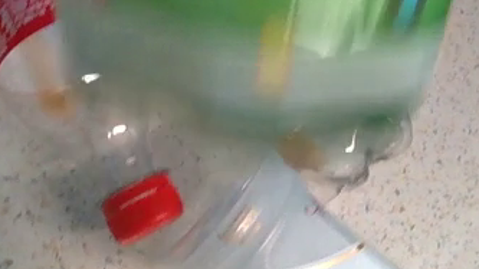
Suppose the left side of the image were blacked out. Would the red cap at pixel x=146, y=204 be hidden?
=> yes
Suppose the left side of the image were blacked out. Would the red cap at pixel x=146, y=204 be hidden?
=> yes
